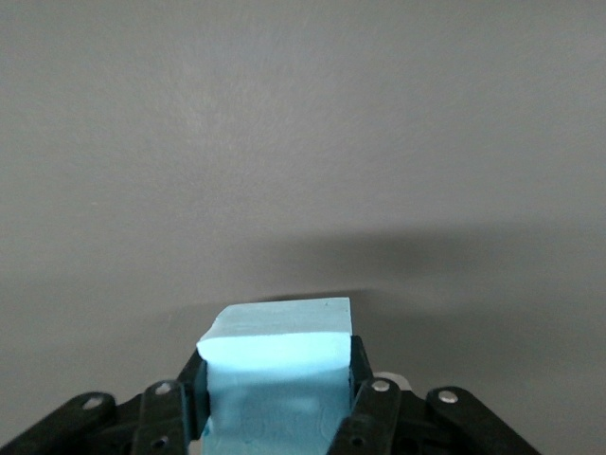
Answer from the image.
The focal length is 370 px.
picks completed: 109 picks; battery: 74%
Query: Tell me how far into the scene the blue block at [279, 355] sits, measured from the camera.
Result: 138 millimeters
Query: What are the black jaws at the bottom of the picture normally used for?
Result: Gripping and holding objects
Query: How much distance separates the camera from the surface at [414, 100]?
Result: 210 millimeters
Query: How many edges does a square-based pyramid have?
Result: Eight edges
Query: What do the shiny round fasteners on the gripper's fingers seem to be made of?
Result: They seem to be made of metal.
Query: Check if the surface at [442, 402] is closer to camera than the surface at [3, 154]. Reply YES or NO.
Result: YES
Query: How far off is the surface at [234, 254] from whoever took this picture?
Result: 224 millimeters
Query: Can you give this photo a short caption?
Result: Gripper holding a light blue block
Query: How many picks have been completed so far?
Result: 109 picks
